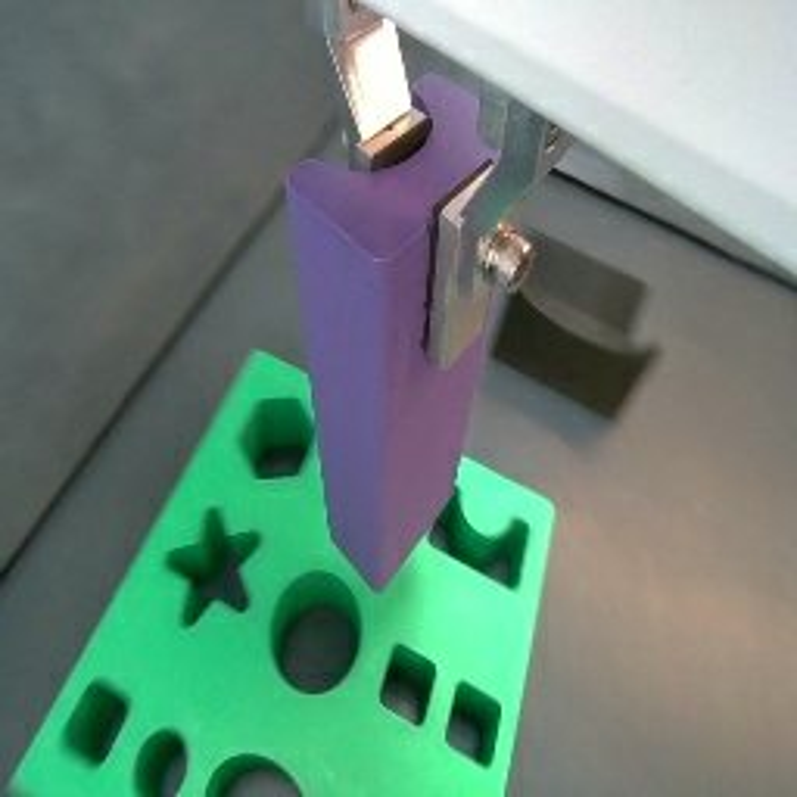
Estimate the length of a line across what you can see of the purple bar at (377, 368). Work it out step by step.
True size ≈ 14.9 cm
Edges: (364, 576), (390, 169)
Apparent size = √((390 - 364)² + (576 - 169)²) = 408 px
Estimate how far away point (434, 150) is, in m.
0.14
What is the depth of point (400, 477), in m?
0.19
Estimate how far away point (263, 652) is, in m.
0.27
